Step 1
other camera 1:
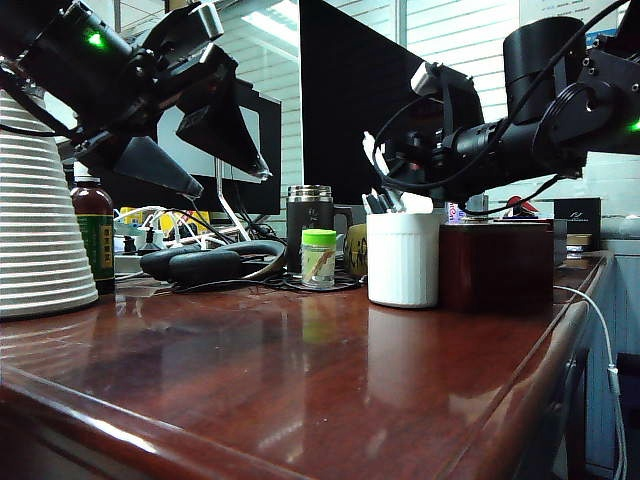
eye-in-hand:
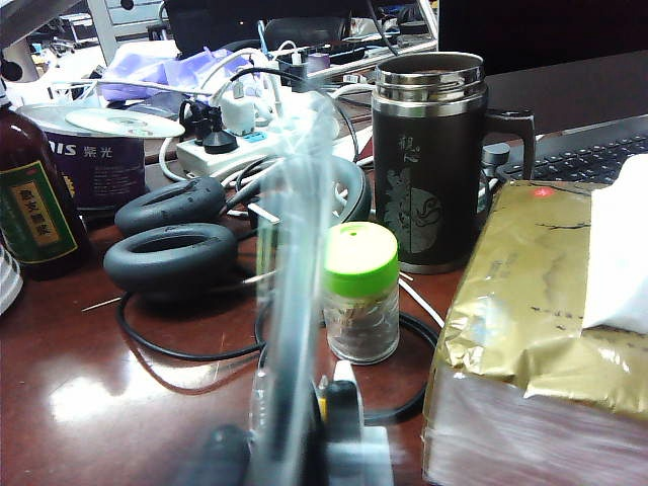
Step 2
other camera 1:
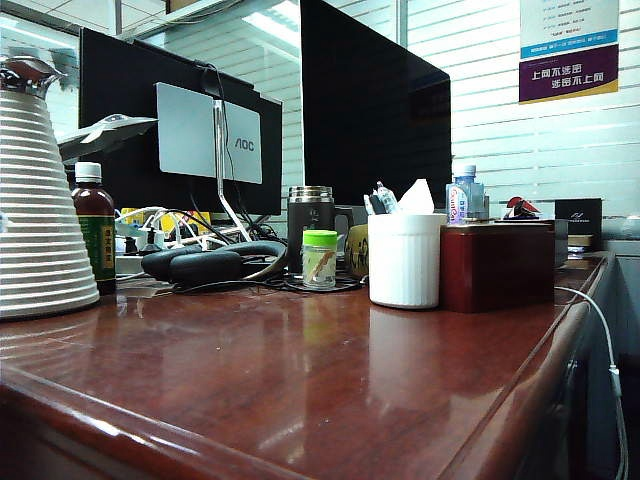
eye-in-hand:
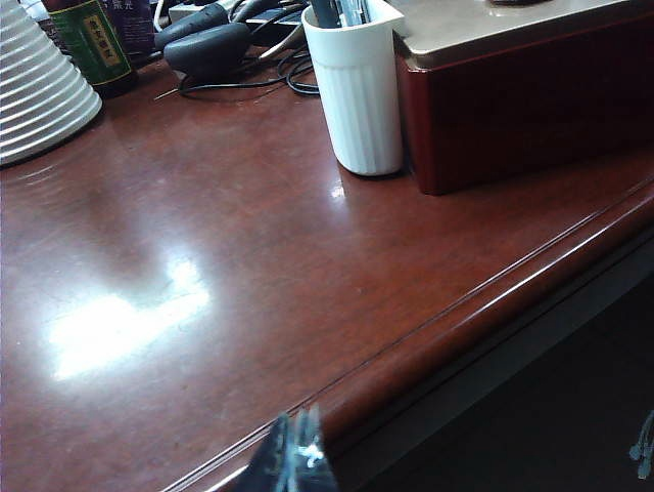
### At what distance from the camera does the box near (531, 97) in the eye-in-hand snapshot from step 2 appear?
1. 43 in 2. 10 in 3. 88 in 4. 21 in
2

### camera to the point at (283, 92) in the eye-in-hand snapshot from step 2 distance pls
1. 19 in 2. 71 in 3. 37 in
1

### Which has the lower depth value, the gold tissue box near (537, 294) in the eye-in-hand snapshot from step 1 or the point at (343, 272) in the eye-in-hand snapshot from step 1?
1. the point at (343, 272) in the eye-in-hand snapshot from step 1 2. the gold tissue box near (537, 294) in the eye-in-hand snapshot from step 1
2

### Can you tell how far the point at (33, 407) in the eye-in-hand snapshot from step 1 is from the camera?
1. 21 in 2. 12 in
2

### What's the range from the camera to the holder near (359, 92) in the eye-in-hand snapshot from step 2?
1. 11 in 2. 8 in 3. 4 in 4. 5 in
1

